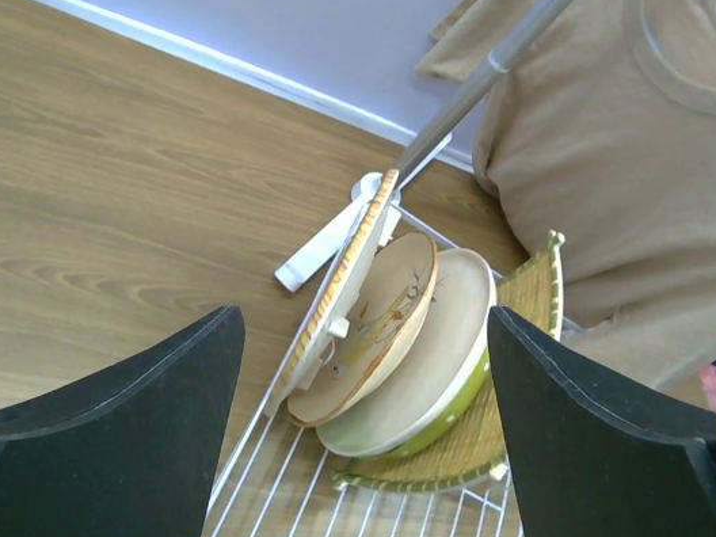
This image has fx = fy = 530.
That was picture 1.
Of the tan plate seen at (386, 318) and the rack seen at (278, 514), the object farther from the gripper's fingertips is the rack.
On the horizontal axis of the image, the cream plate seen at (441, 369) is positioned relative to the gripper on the right.
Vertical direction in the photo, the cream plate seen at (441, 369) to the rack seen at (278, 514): down.
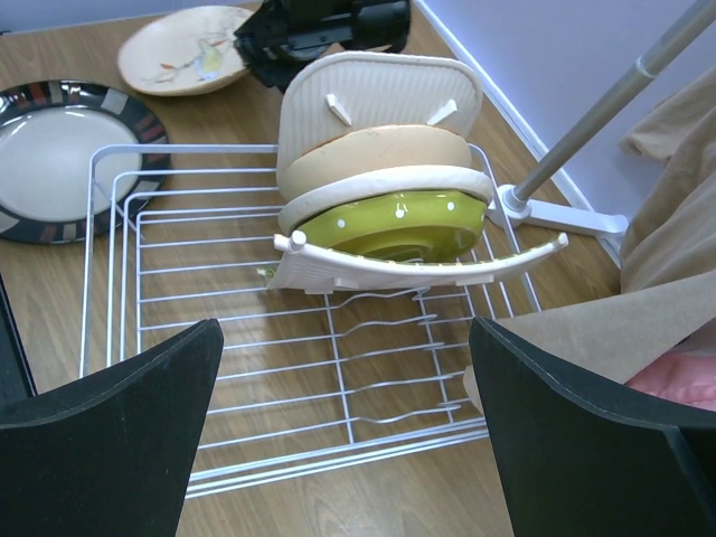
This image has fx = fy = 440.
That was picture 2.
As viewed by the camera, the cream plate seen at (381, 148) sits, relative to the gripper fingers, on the right.
